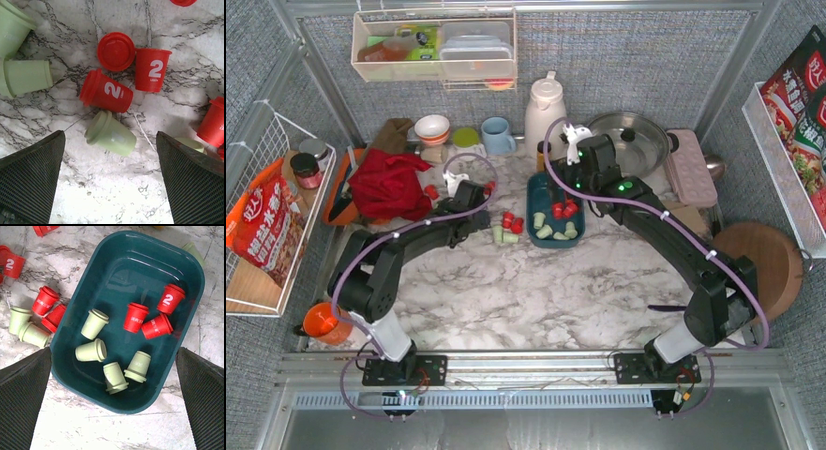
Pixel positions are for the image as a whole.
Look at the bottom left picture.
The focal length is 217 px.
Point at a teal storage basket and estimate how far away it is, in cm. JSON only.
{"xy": [104, 267], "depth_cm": 35.8}
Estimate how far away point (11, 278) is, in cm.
38.6
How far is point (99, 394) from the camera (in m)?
0.315
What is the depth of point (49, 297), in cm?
34.6
